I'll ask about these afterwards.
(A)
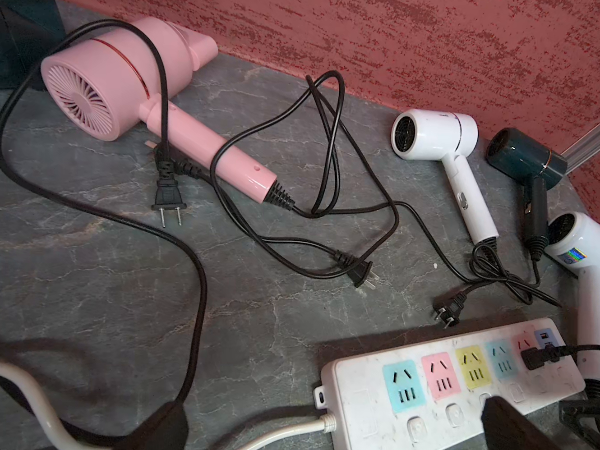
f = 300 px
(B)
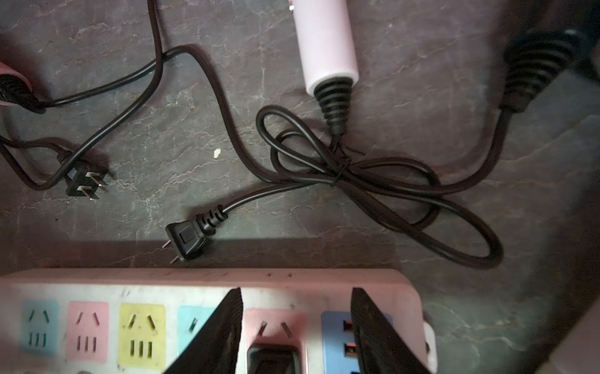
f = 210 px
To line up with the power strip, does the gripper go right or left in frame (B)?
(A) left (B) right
A
